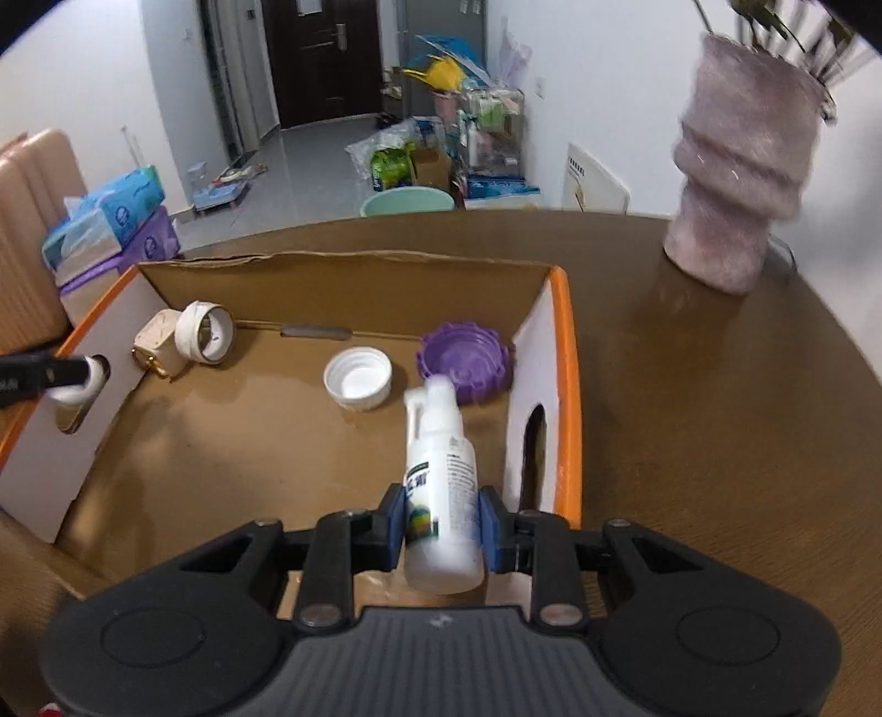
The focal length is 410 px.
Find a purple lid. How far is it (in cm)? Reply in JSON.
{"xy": [466, 362], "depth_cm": 23.6}
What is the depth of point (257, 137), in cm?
300.0
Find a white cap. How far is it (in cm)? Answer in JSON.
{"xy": [359, 379], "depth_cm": 23.8}
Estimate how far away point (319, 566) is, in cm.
7.2
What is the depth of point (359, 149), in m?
2.071
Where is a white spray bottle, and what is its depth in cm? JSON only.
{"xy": [441, 486], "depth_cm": 13.0}
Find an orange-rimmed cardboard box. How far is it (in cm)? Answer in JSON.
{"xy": [568, 353], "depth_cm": 17.5}
